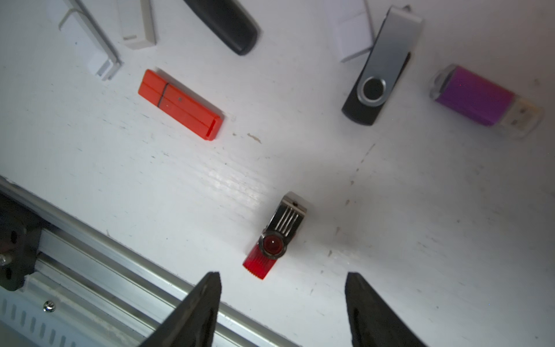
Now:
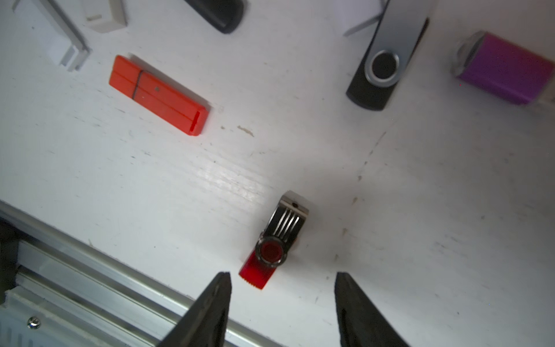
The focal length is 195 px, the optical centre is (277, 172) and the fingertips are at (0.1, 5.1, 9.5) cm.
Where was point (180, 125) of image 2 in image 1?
[197, 131]
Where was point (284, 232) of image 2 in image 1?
[285, 228]
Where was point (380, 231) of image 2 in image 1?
[369, 230]
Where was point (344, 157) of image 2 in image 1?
[339, 164]
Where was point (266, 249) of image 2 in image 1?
[268, 242]
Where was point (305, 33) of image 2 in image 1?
[308, 58]
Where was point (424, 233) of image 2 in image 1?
[407, 234]
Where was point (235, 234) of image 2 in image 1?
[240, 229]
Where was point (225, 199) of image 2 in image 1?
[233, 197]
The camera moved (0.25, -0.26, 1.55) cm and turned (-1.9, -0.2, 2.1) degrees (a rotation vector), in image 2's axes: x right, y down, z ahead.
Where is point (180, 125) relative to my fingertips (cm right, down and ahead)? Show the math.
In image 1: (197, 131)
Lens distortion: small
Corrected for the turn = (197, 131) rotated by (1.9, 0.2, -2.1) degrees = (196, 127)
Disparity in x = 196 − 180 = 16 px
Pixels from centre = 196 − 277 = -81 px
Depth = (focal length × move right − pixels from centre × move ahead) ÷ disparity = (195 × 0.25 − (-81) × 1.55) ÷ 16 = (48.75 − (-125.55)) ÷ 16 = 174.3 ÷ 16 = 10.9 cm
Right of the camera = (x − centre x) × depth ÷ focal length = (180 − 277) × 10.9 ÷ 195 = -5.4 cm
Down from the camera = (y − centre y) × depth ÷ focal length = (125 − 172) × 10.9 ÷ 195 = -2.6 cm
Offset = (right, down, depth) − fingertips = (-5.4, -2.6, 10.9) − (0.1, 5.1, 9.5) = (-5.5, -7.7, 1.4) cm
If I closed now, would that point be between the fingertips? no
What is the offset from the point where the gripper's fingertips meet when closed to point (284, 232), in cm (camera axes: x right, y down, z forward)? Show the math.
In image 1: (285, 228)
Lens distortion: small, but non-square pixels can throw off triangulation
Estimated depth ≈ 10.6 cm
Right of the camera ≈ 0.4 cm
Down from the camera ≈ 3.0 cm
Offset = (right, down, depth) − fingertips = (0.4, 3.0, 10.6) − (0.1, 5.1, 9.5) = (0.3, -2.1, 1.1) cm
If I closed now, would that point be between the fingertips? no
